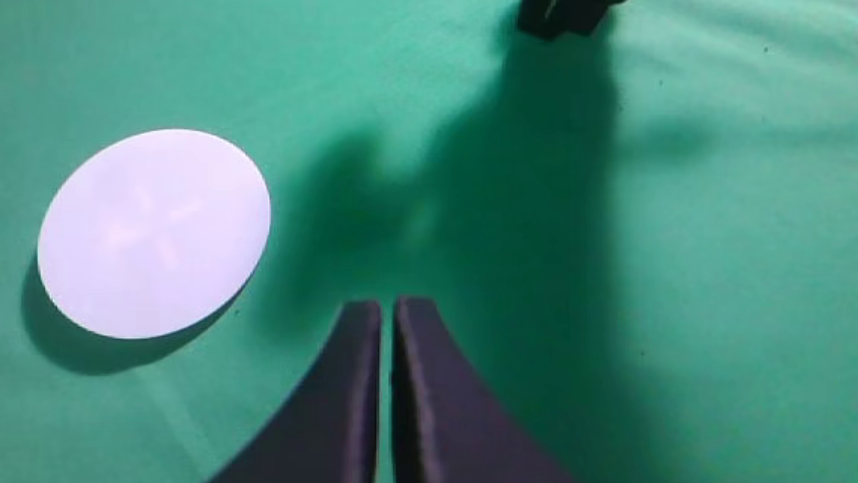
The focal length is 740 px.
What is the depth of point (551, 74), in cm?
38.8
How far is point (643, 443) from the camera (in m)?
0.29
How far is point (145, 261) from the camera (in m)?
0.37
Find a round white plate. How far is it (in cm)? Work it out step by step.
Position in the image: (154, 235)
Edge pixels: (45, 288), (263, 179)
Size in the image = √((263 - 45)² + (288 - 179)²) = 244 px
Actual size ≈ 12.0 cm
Distance = focal length · actual size / size in the image = 740 · 12.0 / 244 = 36.4 cm
